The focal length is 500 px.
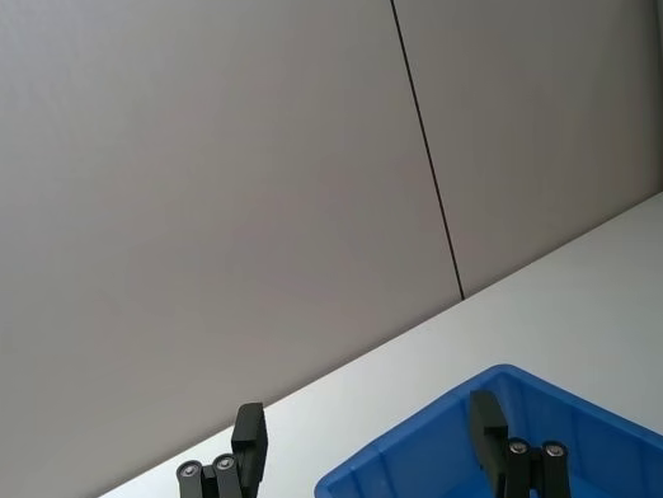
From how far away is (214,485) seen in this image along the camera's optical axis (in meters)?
0.158

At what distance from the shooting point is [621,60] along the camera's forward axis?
709 mm

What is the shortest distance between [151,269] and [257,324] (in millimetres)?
124

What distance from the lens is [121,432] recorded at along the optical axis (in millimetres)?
492

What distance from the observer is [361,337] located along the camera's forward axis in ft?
1.963

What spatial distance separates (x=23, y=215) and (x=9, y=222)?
12 mm

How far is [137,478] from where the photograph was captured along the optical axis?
1.620 ft

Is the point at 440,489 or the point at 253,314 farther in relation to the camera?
the point at 253,314

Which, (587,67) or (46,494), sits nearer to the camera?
(46,494)

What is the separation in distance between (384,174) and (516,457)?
0.450m

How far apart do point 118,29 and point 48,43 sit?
58 millimetres

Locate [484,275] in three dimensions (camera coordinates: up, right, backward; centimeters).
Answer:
(-3.5, 20.5, -66.9)

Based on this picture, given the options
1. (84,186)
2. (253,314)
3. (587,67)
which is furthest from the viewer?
(587,67)

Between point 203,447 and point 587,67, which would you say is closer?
point 203,447

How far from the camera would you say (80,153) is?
0.440m

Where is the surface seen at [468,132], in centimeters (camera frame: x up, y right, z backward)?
(14.5, 17.0, -61.9)

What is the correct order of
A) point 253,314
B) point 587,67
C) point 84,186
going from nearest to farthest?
point 84,186 < point 253,314 < point 587,67

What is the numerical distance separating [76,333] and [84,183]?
13.7 centimetres

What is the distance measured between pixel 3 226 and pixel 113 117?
5.15 inches

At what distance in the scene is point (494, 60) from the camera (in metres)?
0.617

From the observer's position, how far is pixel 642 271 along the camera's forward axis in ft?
1.946

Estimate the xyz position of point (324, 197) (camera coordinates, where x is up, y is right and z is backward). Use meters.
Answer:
(0.056, -0.007, -0.548)

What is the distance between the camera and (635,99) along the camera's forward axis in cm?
73.5
